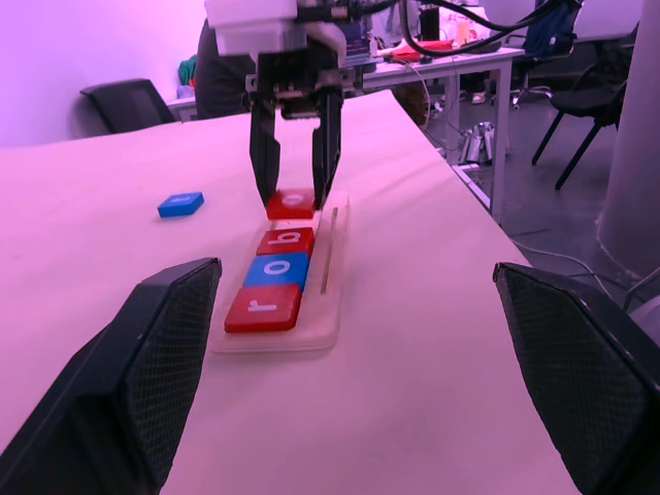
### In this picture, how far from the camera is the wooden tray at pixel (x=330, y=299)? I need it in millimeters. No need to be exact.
roughly 221 millimetres

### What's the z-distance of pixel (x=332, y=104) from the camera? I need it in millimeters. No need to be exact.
roughly 251 millimetres

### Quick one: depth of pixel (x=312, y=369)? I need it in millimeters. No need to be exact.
roughly 184 millimetres

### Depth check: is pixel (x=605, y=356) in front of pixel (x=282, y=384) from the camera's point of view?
yes

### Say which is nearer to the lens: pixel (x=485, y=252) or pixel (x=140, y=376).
pixel (x=140, y=376)

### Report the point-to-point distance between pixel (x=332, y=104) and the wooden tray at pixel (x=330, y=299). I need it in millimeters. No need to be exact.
roughly 122 millimetres

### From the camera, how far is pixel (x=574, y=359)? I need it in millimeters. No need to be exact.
roughly 71 millimetres

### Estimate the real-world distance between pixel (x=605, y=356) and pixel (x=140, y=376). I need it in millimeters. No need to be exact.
roughly 74 millimetres

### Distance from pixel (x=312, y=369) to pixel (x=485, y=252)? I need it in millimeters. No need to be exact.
roughly 135 millimetres

